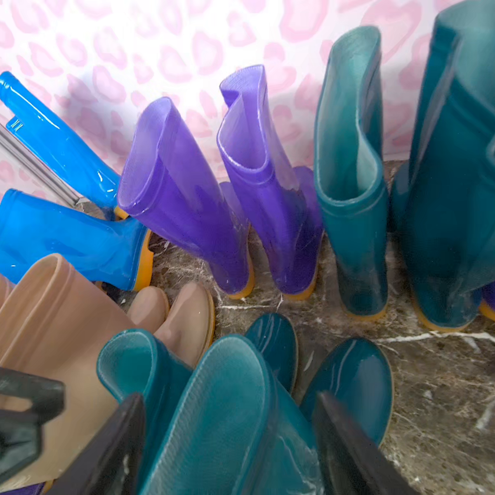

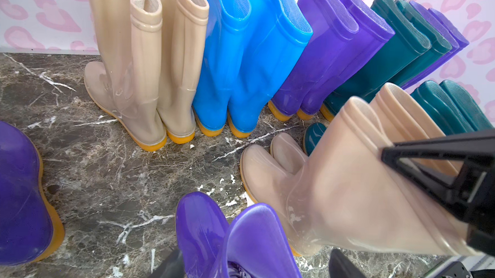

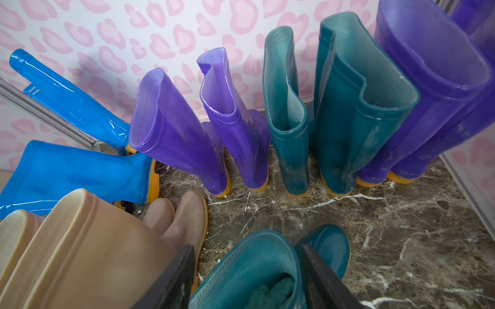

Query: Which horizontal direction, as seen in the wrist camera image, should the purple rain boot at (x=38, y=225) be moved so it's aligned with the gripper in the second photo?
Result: right
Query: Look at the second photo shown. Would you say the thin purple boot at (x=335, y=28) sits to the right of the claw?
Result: yes
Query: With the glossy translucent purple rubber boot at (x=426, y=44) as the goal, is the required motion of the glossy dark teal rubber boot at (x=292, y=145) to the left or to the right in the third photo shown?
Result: right
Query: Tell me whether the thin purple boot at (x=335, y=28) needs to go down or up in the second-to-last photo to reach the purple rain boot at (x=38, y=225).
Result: down
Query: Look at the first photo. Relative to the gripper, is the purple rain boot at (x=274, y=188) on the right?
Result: yes
